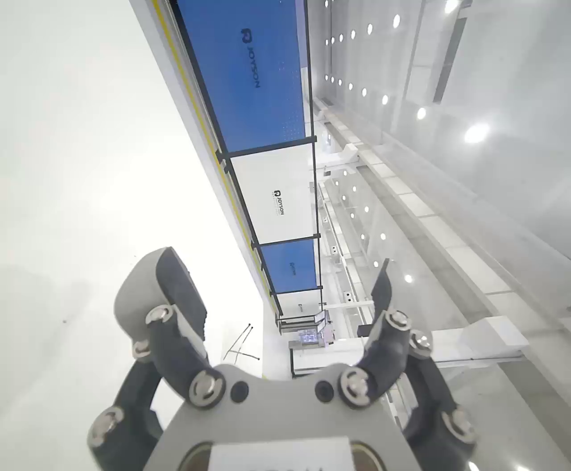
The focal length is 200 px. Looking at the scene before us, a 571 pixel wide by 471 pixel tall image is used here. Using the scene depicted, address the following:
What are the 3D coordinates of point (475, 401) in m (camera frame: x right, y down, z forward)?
(2.864, 2.353, 2.904)

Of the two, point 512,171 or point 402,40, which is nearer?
point 512,171

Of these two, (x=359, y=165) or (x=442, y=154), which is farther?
(x=359, y=165)

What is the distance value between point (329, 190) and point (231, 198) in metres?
5.25

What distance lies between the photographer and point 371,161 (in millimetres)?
5399

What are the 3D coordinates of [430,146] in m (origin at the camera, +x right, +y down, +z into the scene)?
(3.199, -2.015, 4.225)

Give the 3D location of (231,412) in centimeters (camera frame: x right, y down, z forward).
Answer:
(-1.3, 4.7, 5.4)

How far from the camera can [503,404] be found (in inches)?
102.68

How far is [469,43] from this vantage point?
10.741 ft

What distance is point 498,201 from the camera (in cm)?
324.5

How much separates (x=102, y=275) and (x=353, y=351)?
3950 mm

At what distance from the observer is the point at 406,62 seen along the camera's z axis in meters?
4.43

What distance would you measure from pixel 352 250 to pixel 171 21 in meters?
5.54

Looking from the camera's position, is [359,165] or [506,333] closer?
[506,333]

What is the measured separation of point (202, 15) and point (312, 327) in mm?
3604

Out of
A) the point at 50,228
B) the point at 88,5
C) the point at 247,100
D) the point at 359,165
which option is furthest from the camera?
the point at 359,165

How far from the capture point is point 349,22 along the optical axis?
5746 millimetres

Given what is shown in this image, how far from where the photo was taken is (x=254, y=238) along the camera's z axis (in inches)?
93.63

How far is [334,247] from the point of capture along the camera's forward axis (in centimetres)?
575.6

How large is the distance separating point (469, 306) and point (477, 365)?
114.6 centimetres

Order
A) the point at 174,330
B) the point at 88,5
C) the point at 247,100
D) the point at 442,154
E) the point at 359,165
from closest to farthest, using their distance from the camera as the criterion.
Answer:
the point at 174,330
the point at 88,5
the point at 247,100
the point at 442,154
the point at 359,165

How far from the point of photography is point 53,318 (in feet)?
0.48

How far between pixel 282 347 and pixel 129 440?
11.937 feet
